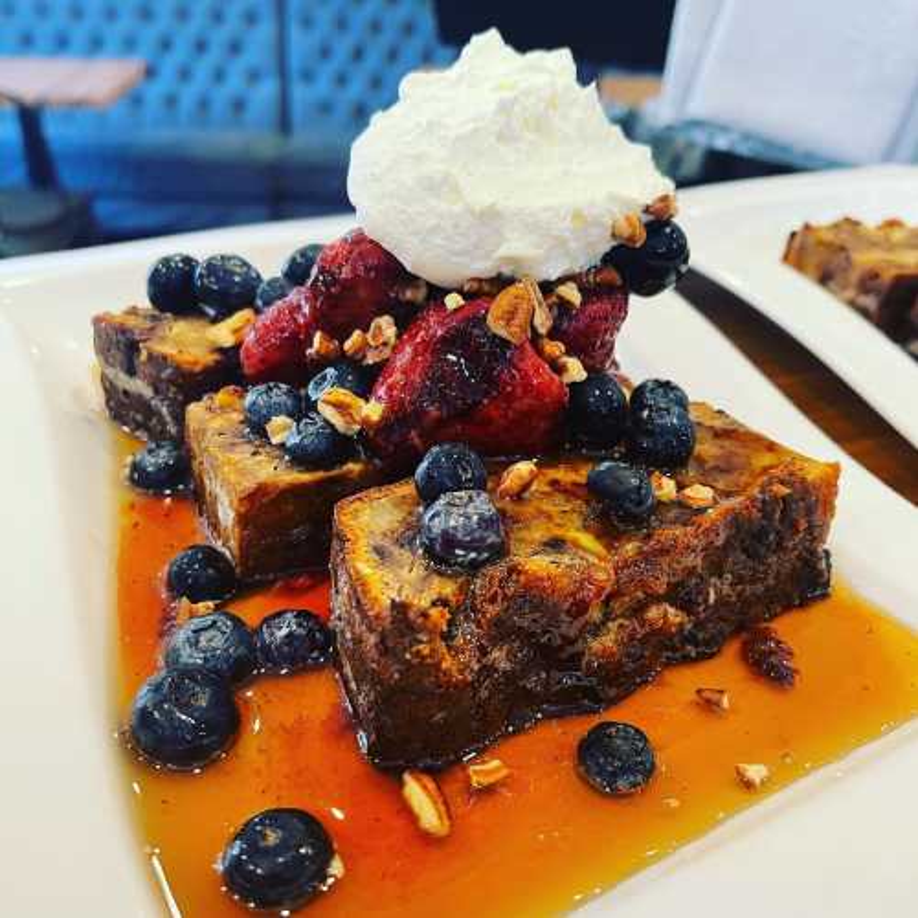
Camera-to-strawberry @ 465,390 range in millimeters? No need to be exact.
Seen from the camera, the strawberry @ 465,390 lies at a depth of 237 mm.
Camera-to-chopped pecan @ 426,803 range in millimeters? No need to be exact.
The distance from the camera to the chopped pecan @ 426,803 comes out to 211 mm.
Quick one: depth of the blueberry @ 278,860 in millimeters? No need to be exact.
The blueberry @ 278,860 is at a depth of 197 mm.
